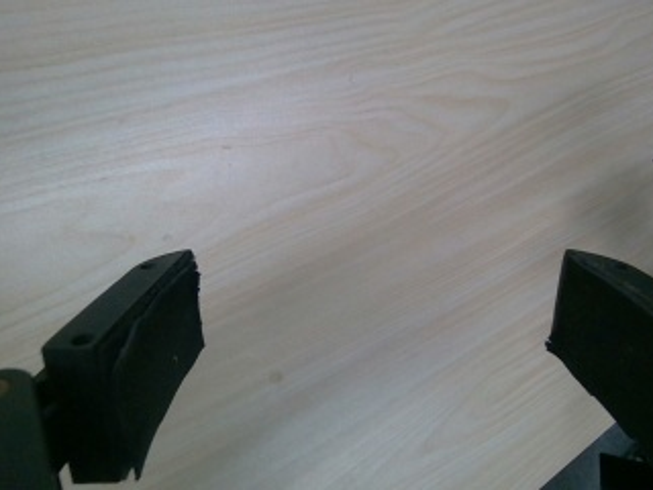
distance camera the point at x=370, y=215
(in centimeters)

24.3 centimeters

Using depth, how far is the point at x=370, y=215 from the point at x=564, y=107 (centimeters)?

17.4 centimeters

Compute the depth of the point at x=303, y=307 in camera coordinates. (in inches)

8.9 inches

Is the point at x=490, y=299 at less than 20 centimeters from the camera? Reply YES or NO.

NO

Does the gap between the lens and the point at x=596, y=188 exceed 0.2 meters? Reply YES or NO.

YES

